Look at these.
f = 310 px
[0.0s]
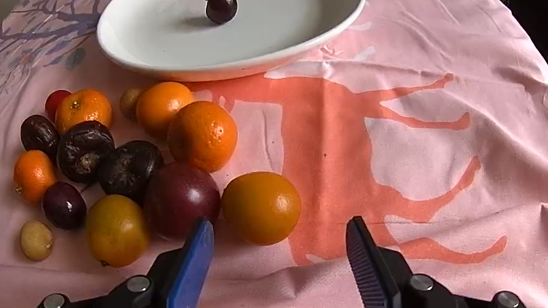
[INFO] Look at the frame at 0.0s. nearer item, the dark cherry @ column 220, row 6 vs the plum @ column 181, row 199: plum
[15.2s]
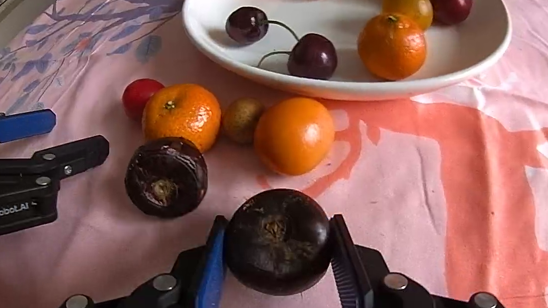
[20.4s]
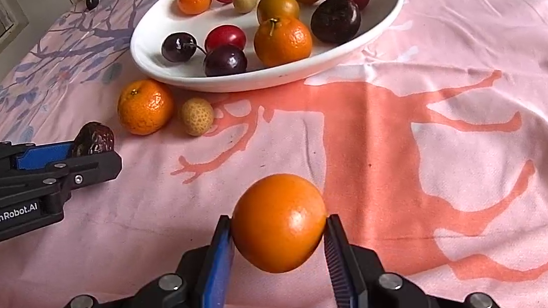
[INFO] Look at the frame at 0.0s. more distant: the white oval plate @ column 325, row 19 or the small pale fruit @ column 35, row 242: white oval plate
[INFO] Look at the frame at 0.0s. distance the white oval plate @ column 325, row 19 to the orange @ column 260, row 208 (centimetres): 19.4
